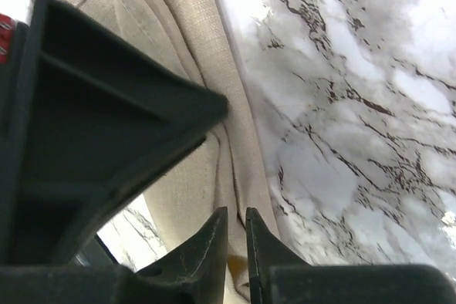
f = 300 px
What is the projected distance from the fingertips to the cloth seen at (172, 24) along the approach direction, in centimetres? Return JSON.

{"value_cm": 6.7}

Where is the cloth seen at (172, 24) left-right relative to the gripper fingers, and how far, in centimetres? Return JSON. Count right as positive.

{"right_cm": -3.0}

